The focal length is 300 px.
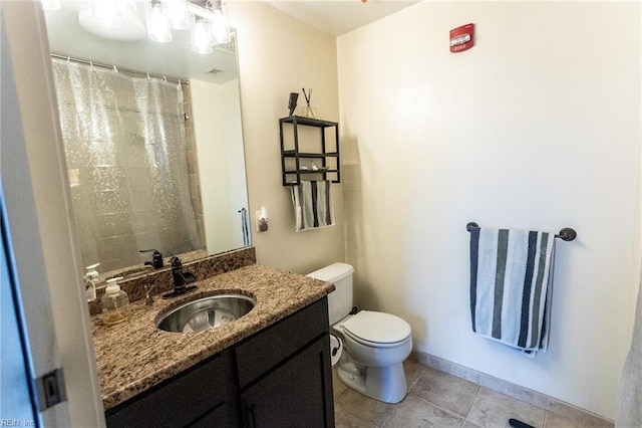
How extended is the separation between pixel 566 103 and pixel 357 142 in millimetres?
1154

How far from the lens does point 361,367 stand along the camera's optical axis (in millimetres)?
1953

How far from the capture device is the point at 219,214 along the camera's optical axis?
5.15 ft

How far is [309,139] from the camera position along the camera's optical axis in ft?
6.51

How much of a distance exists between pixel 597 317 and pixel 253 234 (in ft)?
5.73

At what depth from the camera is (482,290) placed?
5.48ft

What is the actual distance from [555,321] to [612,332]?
209 mm

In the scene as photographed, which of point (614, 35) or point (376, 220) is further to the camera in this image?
point (376, 220)

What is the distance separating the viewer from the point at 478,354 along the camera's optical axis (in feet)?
5.95

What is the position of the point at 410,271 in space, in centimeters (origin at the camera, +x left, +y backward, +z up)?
(-60, -200, -38)

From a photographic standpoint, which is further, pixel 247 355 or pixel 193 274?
pixel 193 274

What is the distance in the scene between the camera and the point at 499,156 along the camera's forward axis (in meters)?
1.60

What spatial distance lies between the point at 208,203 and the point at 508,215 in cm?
158

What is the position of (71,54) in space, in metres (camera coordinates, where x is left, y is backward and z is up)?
(0.92, -1.11, 0.59)

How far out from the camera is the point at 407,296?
205cm

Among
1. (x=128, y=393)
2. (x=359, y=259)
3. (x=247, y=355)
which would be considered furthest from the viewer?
(x=359, y=259)

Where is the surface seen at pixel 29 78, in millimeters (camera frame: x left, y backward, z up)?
(372, -385, 172)

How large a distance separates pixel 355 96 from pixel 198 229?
1.38 metres

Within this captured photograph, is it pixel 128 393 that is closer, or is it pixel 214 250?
pixel 128 393

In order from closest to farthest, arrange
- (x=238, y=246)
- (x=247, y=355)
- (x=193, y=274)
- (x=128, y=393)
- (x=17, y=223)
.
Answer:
(x=17, y=223)
(x=128, y=393)
(x=247, y=355)
(x=193, y=274)
(x=238, y=246)

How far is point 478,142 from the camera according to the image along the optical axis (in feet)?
5.42

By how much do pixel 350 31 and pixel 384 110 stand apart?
61 centimetres

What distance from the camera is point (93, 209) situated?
116 cm
